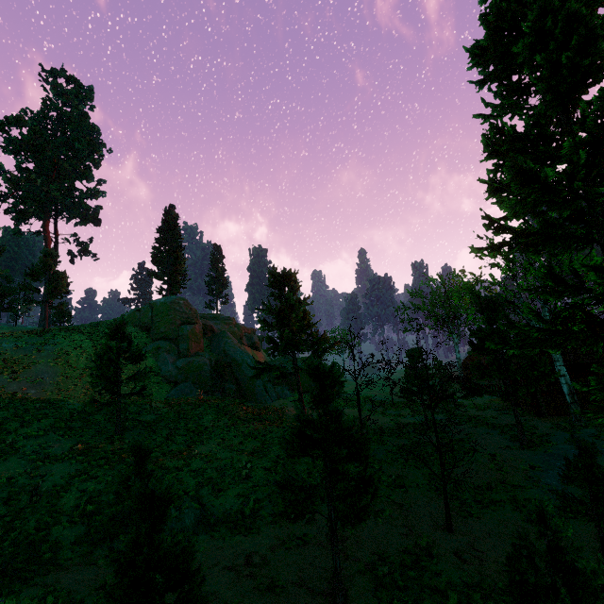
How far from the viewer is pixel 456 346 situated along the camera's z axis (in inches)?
1725

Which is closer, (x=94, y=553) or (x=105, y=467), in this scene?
(x=94, y=553)

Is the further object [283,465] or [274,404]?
[274,404]

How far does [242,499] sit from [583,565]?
11.5m

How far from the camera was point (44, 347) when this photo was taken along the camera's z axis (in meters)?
27.0

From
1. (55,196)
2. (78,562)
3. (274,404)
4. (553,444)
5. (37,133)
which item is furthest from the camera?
(55,196)

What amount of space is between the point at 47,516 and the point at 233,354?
22.6 meters

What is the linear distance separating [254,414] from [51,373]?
17.5 metres

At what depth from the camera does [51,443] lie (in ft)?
46.1

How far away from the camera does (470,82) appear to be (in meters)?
14.3

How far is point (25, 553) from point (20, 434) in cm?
725

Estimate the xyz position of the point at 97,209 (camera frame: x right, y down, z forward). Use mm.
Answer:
(-32433, -14606, 47938)

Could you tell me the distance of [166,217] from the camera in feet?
141

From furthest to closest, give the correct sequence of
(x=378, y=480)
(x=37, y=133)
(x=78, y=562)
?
(x=37, y=133) → (x=78, y=562) → (x=378, y=480)

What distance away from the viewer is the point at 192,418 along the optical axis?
1922 centimetres

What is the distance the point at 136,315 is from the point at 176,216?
1766cm

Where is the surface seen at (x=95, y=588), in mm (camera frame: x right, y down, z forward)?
(-5425, 7536, 7945)

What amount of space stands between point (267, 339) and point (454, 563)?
17.4 m

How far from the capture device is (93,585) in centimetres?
811

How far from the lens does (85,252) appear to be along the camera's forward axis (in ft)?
146

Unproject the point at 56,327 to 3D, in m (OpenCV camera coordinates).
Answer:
(-25.29, 2.67, 31.06)

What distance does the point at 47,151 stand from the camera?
137ft
